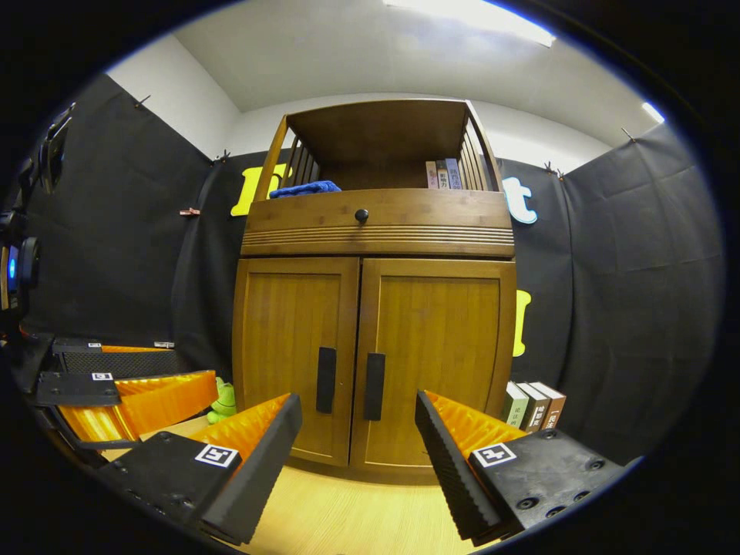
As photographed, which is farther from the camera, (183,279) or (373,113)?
(183,279)

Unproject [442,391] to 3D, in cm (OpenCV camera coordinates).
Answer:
(13.2, 22.8, 38.4)

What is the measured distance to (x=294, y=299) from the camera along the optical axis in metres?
0.458

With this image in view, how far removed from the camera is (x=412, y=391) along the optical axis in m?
0.394

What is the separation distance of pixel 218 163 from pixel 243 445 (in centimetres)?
151.3

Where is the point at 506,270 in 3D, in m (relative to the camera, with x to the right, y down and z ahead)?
(0.244, -0.014, 0.393)

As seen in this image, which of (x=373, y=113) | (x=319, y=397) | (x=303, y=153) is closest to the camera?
(x=319, y=397)

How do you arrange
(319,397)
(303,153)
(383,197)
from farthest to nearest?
1. (303,153)
2. (383,197)
3. (319,397)

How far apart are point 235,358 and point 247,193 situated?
35.62 inches

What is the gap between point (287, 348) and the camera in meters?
0.445

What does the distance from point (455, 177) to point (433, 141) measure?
0.214 metres

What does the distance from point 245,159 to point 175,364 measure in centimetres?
121.4

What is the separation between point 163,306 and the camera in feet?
2.532

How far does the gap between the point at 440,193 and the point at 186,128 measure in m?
1.811

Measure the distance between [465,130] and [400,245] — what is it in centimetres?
58.7

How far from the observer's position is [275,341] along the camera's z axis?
45.0 centimetres

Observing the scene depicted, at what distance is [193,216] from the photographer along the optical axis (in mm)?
940

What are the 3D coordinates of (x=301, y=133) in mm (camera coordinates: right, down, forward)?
(-245, -604, 744)

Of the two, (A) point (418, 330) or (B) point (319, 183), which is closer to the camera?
(A) point (418, 330)

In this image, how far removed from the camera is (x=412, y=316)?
416 millimetres

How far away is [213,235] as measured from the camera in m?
0.963

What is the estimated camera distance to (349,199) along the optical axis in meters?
0.480

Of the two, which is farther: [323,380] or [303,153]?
[303,153]
